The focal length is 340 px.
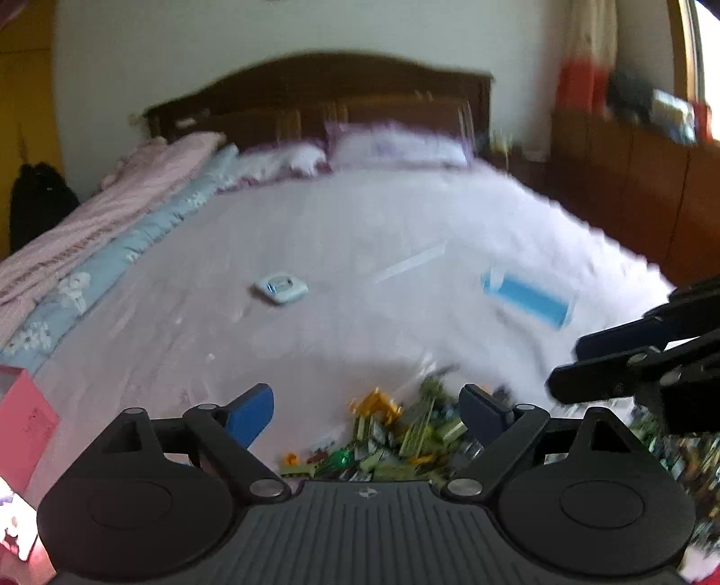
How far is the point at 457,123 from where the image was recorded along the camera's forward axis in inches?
65.39

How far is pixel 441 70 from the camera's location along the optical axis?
5.080 ft

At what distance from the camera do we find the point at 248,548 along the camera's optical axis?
0.04 meters

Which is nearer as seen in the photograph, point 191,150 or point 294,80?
point 191,150

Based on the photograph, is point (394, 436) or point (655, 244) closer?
point (394, 436)

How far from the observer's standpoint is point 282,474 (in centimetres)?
26.8

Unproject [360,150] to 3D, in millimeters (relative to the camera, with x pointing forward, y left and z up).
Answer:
(1539, 40, 784)

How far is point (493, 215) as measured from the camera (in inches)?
33.49

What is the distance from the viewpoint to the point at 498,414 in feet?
0.33

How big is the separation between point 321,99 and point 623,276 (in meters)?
1.73

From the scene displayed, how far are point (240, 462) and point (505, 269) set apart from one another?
60.3 cm

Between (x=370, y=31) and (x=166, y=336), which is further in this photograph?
(x=370, y=31)

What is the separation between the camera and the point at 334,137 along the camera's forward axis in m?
1.61

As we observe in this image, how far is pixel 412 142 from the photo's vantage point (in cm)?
156.3

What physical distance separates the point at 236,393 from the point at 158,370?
0.14m

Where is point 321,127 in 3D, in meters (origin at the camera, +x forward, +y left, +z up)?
(1.651, 0.262, 1.002)

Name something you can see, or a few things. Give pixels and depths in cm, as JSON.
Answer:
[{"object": "blue clip", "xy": [529, 302], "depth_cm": 29.8}, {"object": "toy bricks", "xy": [405, 432], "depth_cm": 28.7}, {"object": "bed", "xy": [360, 252], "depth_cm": 67.3}]

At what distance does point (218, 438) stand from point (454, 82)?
209.7 cm
